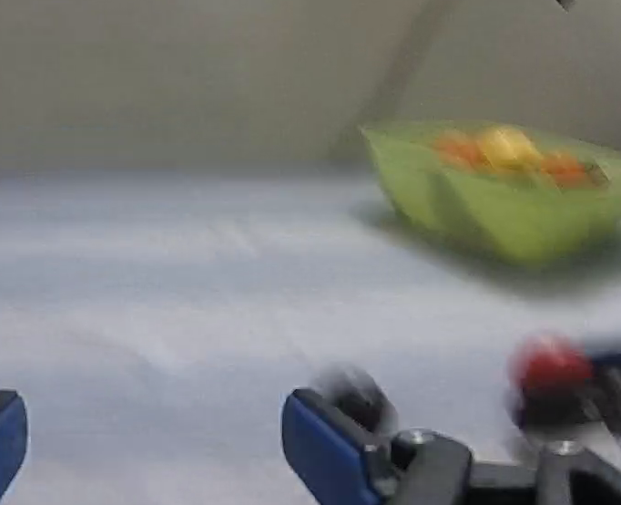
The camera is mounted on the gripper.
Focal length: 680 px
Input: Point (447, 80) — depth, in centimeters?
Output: 67.1 centimeters
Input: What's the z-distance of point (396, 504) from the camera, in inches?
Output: 3.2 inches
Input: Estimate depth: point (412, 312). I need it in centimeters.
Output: 32.9 centimeters
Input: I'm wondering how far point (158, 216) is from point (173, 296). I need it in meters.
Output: 0.128 meters
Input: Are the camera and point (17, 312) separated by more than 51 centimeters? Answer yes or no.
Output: No
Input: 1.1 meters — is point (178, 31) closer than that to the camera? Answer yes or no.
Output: Yes
